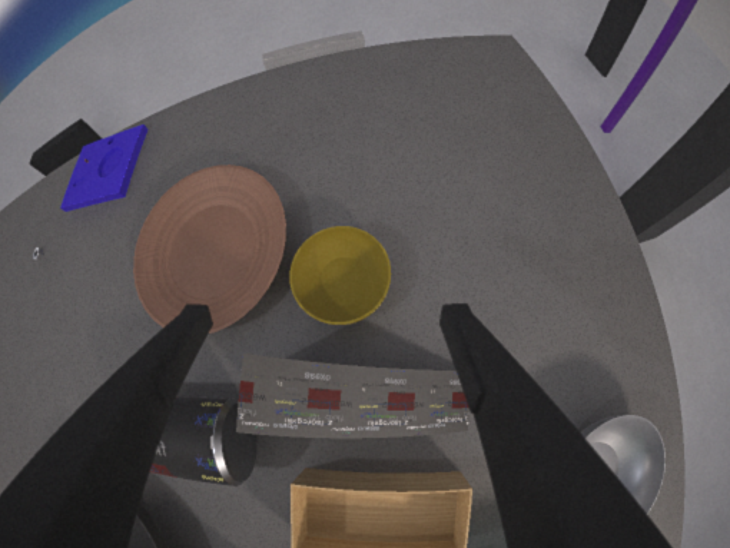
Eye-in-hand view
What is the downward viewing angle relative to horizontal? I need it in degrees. 73 deg.
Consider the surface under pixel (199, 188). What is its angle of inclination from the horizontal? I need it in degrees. 32 deg.
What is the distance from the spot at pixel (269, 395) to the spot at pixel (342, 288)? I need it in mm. 122 mm.
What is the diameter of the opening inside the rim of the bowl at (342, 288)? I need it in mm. 81 mm.
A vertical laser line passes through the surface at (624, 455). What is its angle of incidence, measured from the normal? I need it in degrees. 30 deg.
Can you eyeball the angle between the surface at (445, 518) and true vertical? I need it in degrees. 90 deg.
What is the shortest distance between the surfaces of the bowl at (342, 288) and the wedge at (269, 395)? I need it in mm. 31 mm.
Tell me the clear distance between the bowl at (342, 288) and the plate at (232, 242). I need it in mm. 12 mm.
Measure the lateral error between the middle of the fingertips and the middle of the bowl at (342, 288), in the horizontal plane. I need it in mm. 62 mm.
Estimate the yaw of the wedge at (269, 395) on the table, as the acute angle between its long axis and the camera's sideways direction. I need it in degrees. 4 deg.
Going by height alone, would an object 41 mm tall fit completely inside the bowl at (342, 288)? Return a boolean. False
